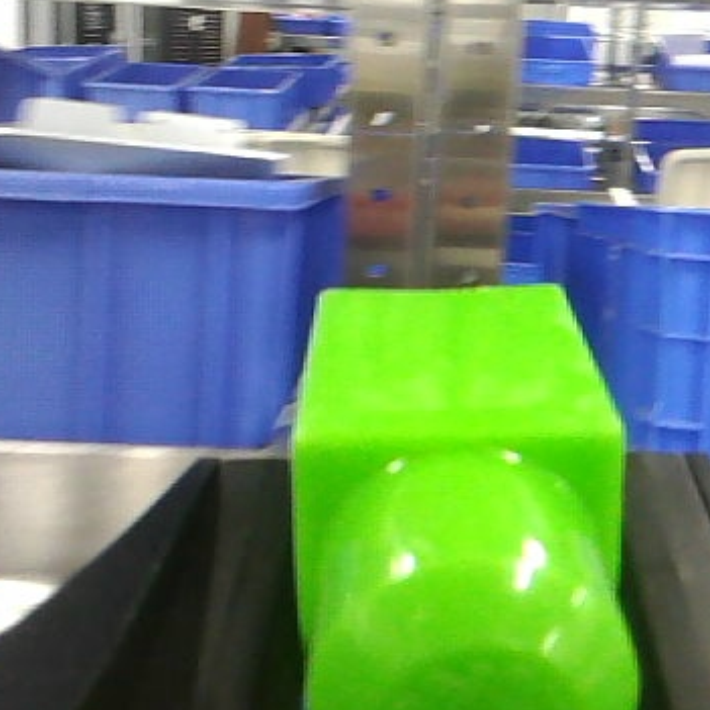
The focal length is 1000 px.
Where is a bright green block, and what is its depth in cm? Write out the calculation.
Location: (460, 433)
Edge pixels: (296, 533), (619, 523)
Size in the image = sqrt((619 - 296)**2 + (533 - 523)**2) = 323 px
True size ~ 2.9 cm
Distance from the camera = focal length * true size / size in the image = 1000 * 2.9 / 323 = 9.0 cm
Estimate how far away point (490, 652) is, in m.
0.075
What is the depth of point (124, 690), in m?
0.074
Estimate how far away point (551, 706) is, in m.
0.075
